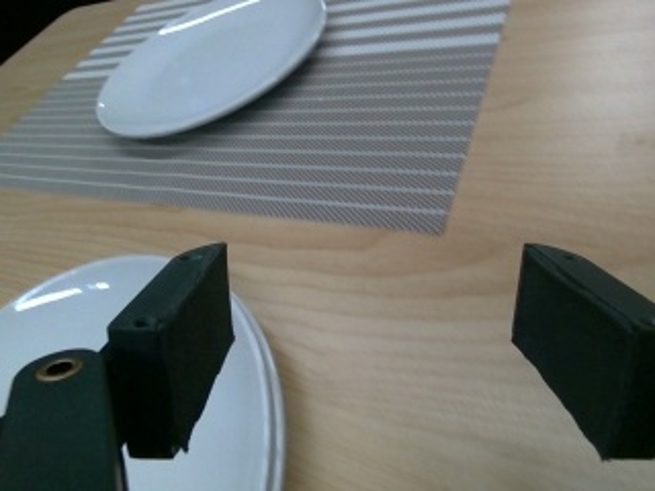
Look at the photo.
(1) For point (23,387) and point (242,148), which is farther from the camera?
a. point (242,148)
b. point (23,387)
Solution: a.
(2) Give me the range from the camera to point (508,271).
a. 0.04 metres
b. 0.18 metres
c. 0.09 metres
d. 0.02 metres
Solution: b.
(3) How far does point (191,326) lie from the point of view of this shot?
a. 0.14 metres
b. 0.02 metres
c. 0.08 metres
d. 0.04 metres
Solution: c.
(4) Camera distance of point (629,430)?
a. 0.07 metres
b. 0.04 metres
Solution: a.
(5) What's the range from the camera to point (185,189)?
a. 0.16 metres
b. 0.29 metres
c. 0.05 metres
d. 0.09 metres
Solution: b.
